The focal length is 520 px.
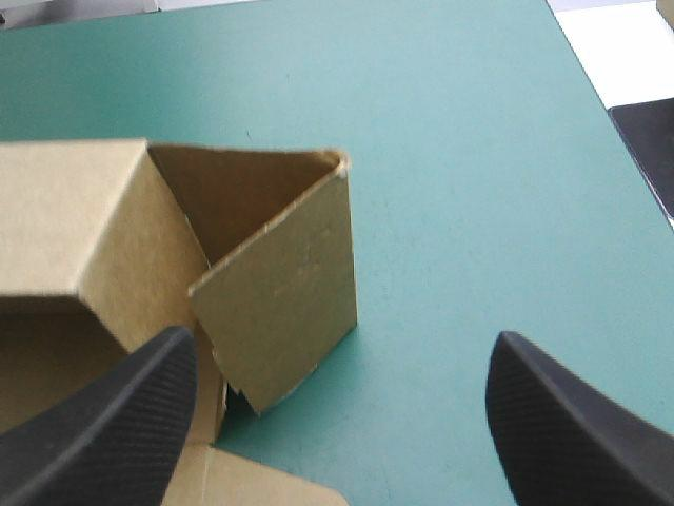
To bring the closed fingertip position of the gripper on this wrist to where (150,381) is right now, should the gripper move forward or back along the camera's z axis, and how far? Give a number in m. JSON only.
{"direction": "back", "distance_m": 0.027}

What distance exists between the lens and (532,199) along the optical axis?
1.481ft

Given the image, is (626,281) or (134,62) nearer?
(626,281)

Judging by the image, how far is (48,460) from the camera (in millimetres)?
68

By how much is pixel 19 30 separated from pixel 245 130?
336 millimetres

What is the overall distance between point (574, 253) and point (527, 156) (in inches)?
4.12

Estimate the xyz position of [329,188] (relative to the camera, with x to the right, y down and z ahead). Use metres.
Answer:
(-0.003, -0.020, 0.262)

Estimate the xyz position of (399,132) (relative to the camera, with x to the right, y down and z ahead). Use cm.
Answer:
(6.2, -9.3, 50.3)

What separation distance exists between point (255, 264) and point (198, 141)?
0.948 ft

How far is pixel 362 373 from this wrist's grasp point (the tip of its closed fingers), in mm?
267

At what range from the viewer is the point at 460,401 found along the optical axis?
0.36 meters

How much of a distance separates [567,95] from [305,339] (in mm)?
366

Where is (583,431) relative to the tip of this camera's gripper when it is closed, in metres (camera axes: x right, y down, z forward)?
(0.036, -0.001, -0.043)

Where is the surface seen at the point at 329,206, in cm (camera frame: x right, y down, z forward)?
(-0.3, -1.2, 27.2)

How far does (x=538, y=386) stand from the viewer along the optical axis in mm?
95

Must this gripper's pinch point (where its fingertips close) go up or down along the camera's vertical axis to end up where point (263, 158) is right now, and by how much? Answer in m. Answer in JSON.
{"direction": "up", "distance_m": 0.070}

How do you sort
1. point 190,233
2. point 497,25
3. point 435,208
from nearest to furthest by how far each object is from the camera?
1. point 190,233
2. point 435,208
3. point 497,25

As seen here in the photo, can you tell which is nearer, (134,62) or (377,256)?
(377,256)

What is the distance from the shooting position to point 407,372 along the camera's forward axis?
37.6cm

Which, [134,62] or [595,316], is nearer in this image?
[595,316]

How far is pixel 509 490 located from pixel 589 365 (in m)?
0.11

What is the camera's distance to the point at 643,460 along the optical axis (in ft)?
0.23

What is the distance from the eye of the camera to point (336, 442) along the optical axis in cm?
35.4

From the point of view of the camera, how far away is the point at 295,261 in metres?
0.28

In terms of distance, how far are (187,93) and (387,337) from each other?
0.34 metres

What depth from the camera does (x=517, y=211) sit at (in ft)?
1.46

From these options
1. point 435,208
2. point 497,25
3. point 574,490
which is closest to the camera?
point 574,490
